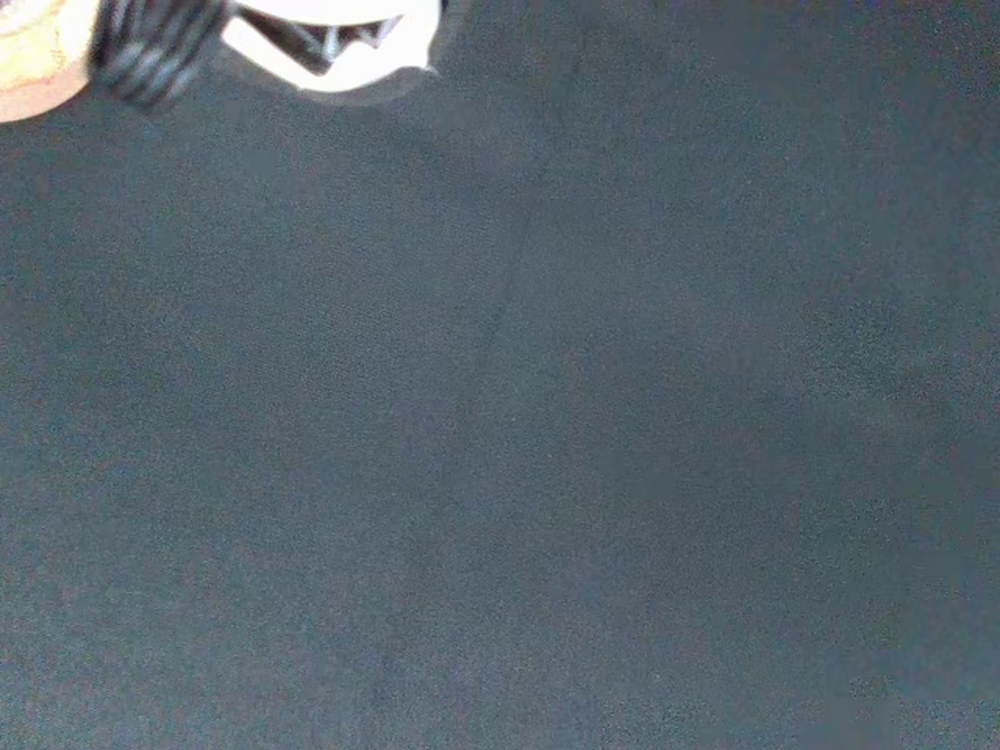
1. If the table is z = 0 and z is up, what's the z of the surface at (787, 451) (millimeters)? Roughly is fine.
Around 0 millimetres.
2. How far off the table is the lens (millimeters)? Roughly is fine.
Around 311 millimetres.
